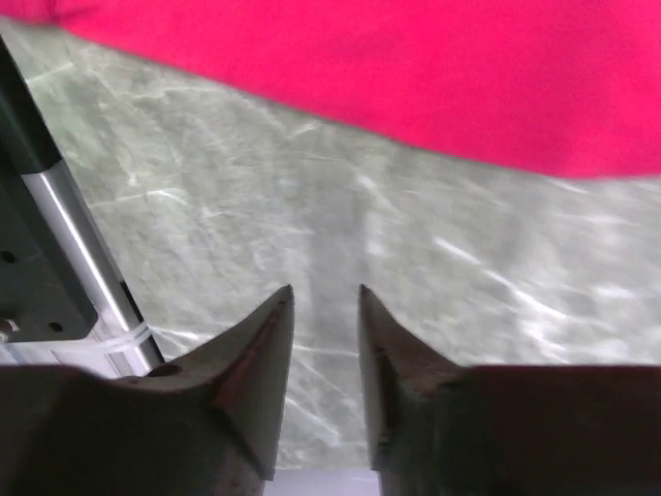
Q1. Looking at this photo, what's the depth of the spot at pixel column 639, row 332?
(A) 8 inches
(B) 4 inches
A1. (A) 8 inches

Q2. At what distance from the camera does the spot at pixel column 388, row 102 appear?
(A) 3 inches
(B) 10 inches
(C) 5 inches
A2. (C) 5 inches

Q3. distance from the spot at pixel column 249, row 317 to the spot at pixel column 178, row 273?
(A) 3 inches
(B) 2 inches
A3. (A) 3 inches

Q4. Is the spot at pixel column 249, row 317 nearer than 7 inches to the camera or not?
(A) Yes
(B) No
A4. (A) Yes

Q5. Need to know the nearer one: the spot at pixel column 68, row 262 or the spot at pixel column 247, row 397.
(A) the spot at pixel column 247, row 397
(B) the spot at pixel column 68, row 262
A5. (A) the spot at pixel column 247, row 397

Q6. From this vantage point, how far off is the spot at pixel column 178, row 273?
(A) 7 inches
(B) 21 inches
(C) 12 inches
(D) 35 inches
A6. (A) 7 inches

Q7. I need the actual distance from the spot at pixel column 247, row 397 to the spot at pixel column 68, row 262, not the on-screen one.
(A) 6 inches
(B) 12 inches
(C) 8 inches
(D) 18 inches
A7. (A) 6 inches

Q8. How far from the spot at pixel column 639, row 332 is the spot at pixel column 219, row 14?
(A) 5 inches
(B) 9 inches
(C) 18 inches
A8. (B) 9 inches

